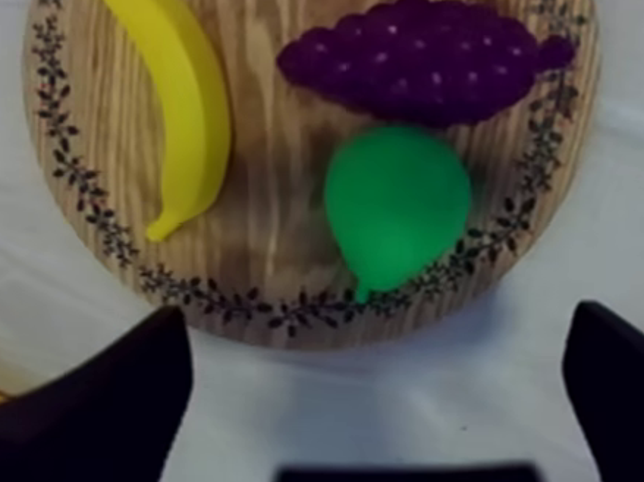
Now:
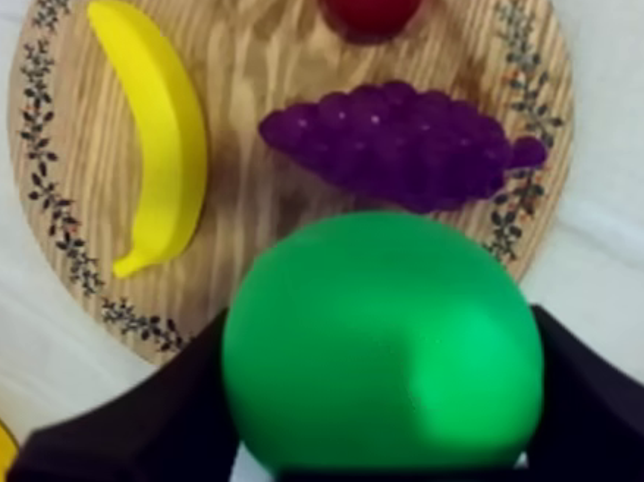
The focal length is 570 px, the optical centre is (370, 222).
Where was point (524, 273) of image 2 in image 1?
[570, 180]
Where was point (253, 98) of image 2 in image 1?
[268, 39]
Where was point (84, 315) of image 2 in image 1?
[123, 289]
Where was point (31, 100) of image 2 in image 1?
[46, 78]
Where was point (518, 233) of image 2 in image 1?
[559, 139]
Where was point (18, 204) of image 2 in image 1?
[44, 185]
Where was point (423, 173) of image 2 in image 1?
[450, 78]
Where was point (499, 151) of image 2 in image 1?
[525, 48]
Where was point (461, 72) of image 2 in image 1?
out of view
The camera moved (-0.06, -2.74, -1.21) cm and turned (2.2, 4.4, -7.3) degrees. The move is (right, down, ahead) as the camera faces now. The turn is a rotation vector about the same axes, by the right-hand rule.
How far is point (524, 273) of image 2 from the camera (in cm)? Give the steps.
Same point in image 1: (570, 180)
Lens distortion: too large to triangulate
Depth ≈ 31.2 cm
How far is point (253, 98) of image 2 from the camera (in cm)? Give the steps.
Same point in image 1: (268, 39)
Lens distortion: too large to triangulate
Depth ≈ 30.8 cm
